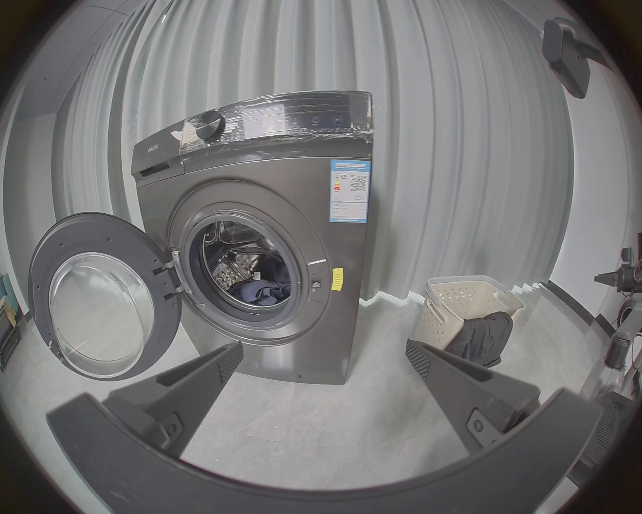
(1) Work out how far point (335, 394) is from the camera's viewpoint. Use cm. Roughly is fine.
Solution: about 54 cm
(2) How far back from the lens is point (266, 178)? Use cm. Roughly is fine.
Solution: about 29 cm
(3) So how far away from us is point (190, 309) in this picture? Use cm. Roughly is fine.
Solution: about 45 cm
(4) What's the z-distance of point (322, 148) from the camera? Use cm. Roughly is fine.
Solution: about 27 cm
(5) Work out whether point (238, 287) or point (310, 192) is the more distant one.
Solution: point (238, 287)
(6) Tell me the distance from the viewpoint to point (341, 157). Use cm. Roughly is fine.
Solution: about 27 cm
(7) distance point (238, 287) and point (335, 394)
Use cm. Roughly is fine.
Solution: about 55 cm
